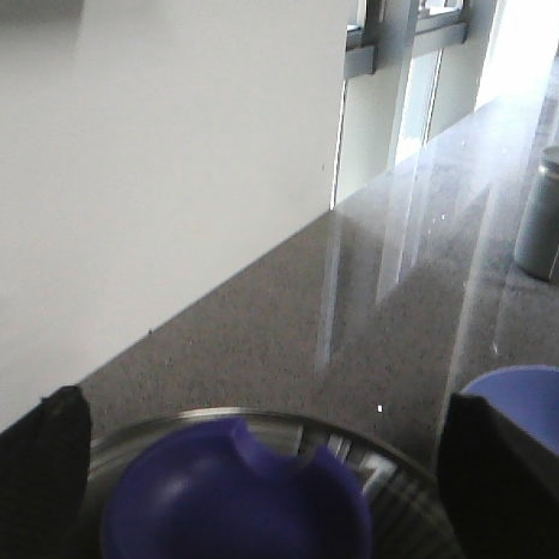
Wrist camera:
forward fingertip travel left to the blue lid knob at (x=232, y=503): 54 mm.
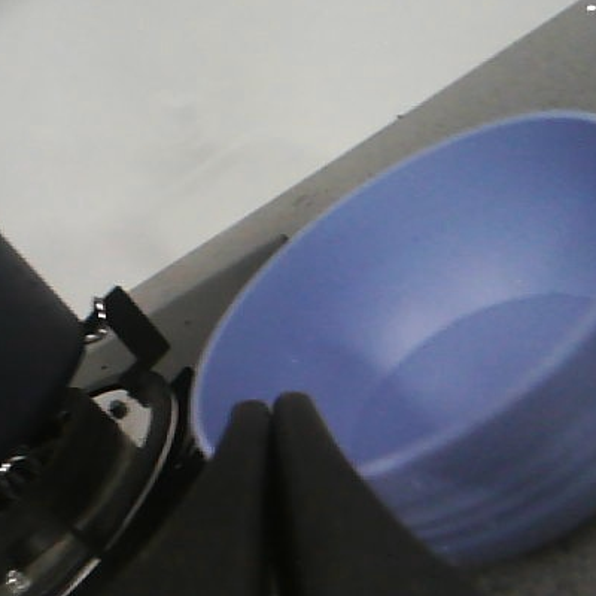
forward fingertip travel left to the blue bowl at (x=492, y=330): 144 mm.
